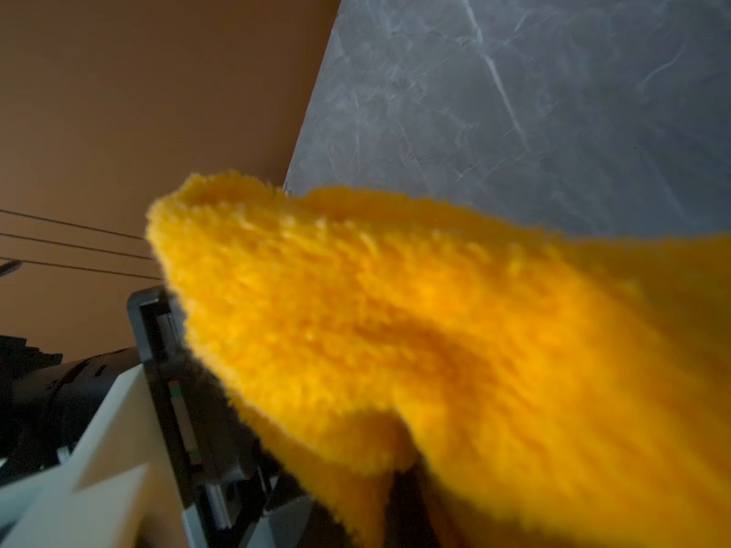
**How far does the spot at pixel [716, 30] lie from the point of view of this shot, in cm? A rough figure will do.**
Close to 20cm.

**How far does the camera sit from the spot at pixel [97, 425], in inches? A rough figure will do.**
Estimated at 3in.

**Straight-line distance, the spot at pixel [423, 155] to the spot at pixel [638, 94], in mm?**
About 205mm.

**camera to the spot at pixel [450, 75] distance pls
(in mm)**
The depth is 368mm.

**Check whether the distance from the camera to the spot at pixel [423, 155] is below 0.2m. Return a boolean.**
False

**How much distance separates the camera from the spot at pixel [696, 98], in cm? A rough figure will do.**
20cm or so.

